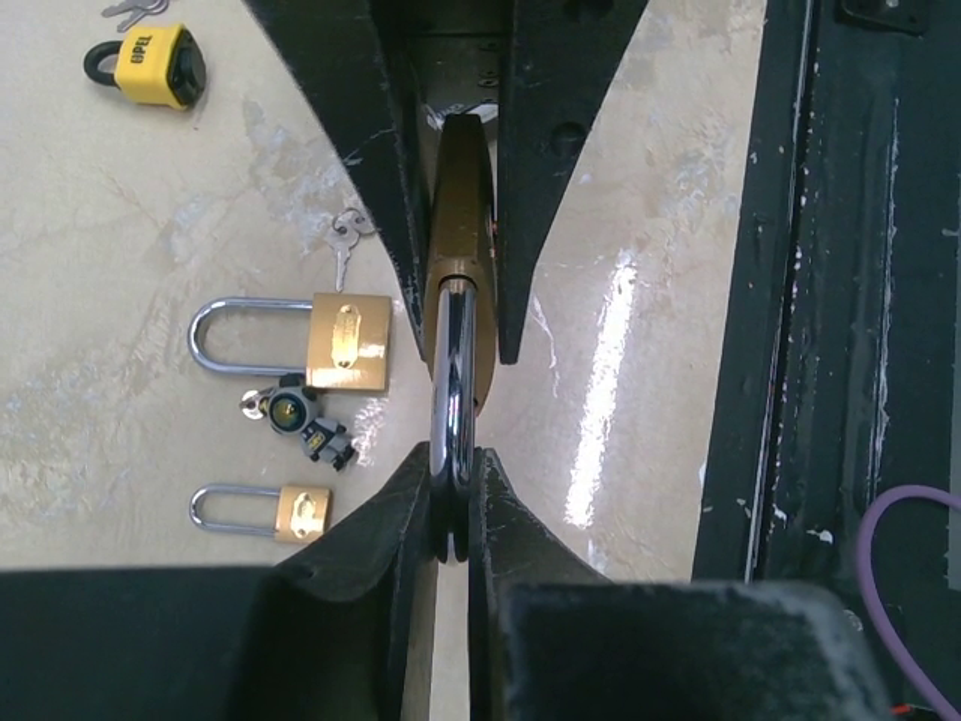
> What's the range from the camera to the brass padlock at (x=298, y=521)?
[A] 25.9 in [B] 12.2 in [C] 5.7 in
B
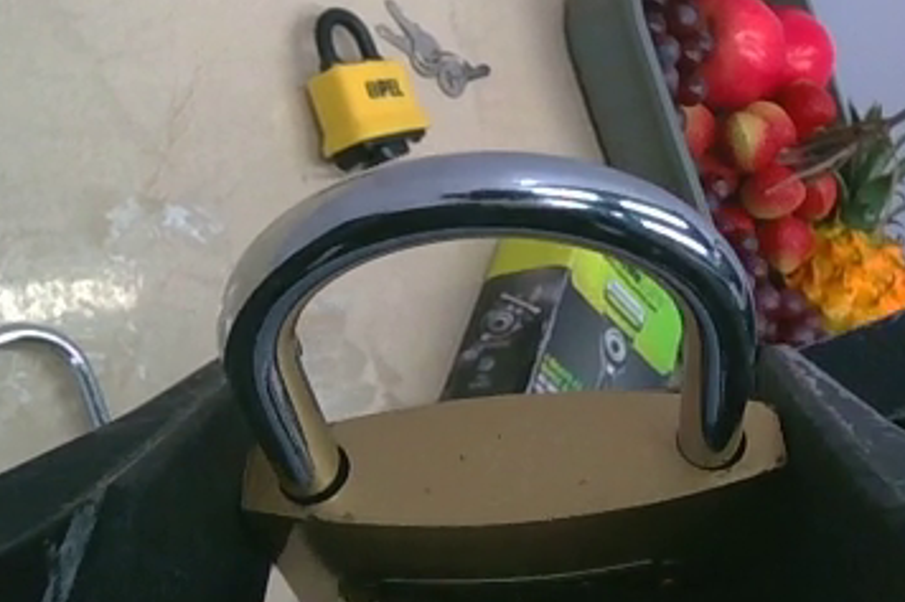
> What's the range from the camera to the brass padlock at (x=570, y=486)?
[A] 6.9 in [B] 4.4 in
B
